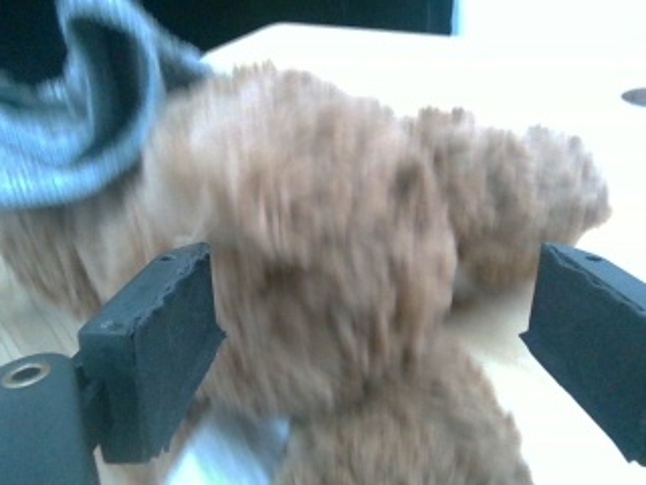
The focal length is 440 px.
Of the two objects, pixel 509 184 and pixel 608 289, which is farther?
pixel 509 184

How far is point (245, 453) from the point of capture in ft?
0.55

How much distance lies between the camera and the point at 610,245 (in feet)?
0.74

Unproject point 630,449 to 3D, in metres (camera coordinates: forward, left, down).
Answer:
(0.068, -0.049, 0.033)

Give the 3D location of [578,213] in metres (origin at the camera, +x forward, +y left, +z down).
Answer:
(0.181, -0.107, -0.012)

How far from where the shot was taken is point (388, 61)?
1.588ft

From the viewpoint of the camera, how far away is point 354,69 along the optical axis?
0.48m

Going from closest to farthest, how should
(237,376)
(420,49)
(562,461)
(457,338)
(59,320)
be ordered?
1. (237,376)
2. (562,461)
3. (457,338)
4. (59,320)
5. (420,49)

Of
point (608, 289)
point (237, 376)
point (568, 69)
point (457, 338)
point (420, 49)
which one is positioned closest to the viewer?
point (608, 289)

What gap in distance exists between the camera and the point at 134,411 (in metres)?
0.07

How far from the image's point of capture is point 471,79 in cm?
41.0

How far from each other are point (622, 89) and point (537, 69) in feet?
0.26

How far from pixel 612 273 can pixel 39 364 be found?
95mm

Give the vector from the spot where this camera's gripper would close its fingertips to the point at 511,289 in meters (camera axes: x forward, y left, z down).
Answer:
(0.103, -0.082, 0.017)

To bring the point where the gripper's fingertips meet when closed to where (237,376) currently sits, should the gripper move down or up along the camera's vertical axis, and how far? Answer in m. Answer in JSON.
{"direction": "down", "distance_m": 0.030}

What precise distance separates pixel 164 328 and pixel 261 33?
0.70 meters

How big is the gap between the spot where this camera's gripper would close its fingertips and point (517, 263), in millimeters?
103

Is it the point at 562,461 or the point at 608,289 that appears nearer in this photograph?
the point at 608,289

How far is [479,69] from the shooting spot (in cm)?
42.6

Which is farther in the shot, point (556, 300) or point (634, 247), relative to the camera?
point (634, 247)

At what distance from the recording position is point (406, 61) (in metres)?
0.47

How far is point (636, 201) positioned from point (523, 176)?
0.12 metres

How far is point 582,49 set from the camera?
423mm

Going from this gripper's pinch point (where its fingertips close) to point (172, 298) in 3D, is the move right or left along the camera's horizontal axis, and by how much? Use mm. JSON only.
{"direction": "left", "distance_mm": 37}

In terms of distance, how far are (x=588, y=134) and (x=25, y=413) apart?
355mm

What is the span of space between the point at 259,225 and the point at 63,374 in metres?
0.05

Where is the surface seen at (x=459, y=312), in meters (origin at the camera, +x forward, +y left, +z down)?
(0.211, -0.066, 0.034)
